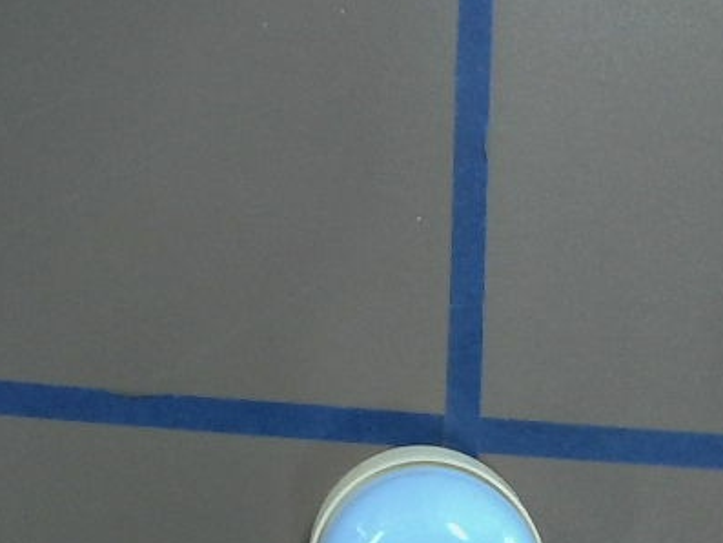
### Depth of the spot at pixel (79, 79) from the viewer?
24.1 centimetres

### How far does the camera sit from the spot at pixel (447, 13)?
24.2 centimetres

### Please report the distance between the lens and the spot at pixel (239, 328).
24.2 centimetres

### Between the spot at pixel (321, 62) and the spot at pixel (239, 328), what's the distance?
8.1 centimetres

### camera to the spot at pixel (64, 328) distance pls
24.1 centimetres

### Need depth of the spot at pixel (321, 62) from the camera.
24.2 centimetres

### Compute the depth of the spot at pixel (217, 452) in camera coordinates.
24.1 centimetres

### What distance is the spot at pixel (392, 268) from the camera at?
24.2 centimetres

